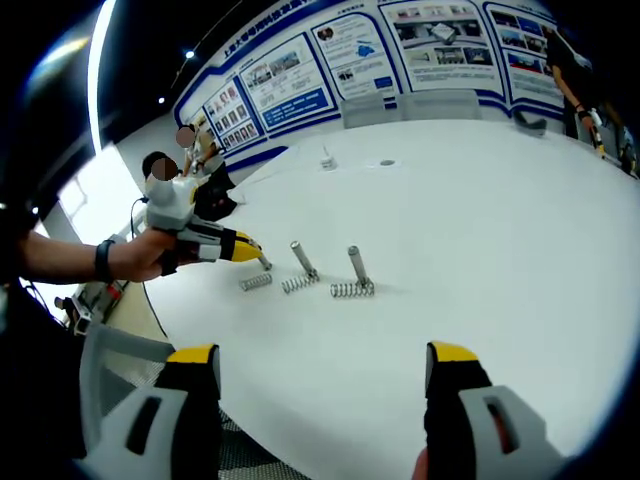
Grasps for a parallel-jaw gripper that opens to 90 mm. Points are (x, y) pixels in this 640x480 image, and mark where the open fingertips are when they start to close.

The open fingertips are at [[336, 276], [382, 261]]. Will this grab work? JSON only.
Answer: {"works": true}

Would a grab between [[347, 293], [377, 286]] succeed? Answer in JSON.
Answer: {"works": false, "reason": "misses"}

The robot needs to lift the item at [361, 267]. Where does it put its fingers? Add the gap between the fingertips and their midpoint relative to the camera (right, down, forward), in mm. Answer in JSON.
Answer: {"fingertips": [[346, 274], [373, 265]], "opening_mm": 33, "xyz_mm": [41, 25, 233]}

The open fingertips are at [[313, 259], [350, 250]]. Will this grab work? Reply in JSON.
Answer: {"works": false, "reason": "misses"}

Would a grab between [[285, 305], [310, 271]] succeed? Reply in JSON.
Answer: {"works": false, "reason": "misses"}

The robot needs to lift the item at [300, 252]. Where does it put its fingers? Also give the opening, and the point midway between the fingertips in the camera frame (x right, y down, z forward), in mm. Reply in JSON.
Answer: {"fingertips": [[298, 270], [311, 252]], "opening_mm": 33, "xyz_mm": [-24, 18, 277]}

